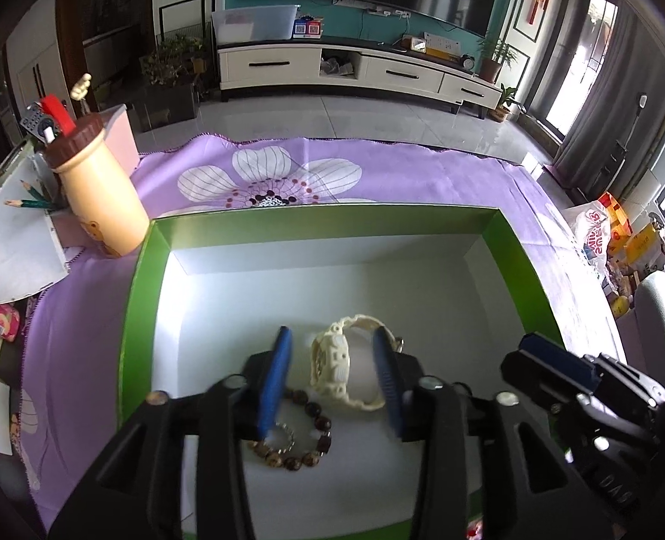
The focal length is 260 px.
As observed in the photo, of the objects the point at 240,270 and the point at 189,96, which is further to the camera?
the point at 189,96

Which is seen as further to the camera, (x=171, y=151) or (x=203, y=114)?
(x=203, y=114)

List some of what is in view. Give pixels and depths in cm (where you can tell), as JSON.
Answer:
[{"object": "cream watch", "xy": [335, 363], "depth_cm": 14.5}, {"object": "green box", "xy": [136, 294], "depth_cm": 12.2}, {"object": "beige bottle-shaped pen holder", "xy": [99, 196]}, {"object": "brown bead bracelet", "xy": [308, 440]}]

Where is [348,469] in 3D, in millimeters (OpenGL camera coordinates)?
(11, -135, -141)

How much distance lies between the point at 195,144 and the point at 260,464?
36.3 centimetres

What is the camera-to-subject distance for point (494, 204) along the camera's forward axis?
1.038ft

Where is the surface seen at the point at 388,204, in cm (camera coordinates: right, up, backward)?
(3.9, 4.5, -17.5)

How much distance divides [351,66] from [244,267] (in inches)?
67.03

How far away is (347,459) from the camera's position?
0.14 meters

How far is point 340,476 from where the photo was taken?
0.14 meters

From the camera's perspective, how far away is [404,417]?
0.07m

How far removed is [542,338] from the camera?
11.2 centimetres

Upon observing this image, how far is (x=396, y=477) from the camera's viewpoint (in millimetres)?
139

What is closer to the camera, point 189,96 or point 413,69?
point 189,96

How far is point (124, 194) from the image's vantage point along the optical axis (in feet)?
0.59

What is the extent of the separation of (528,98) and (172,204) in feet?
9.88

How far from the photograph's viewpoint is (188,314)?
18.7 centimetres

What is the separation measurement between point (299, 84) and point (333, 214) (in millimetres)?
1613
